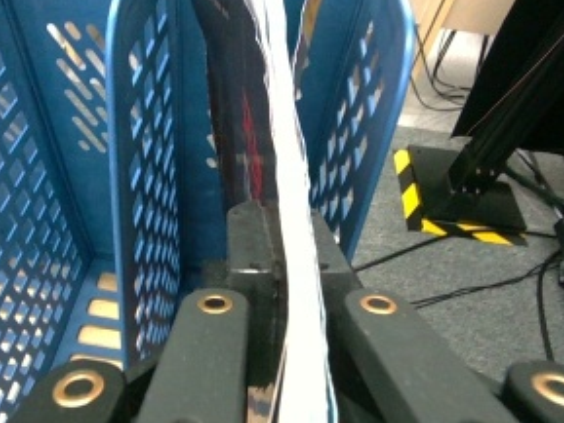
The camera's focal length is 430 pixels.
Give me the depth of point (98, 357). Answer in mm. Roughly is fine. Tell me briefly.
Roughly 309 mm.
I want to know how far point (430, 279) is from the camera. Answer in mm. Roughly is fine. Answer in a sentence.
It's 1132 mm away.
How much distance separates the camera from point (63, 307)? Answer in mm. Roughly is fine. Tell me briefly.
305 mm from the camera.
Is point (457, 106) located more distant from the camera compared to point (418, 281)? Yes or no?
Yes
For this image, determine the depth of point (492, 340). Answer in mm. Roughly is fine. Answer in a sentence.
The camera is 1057 mm from point (492, 340).
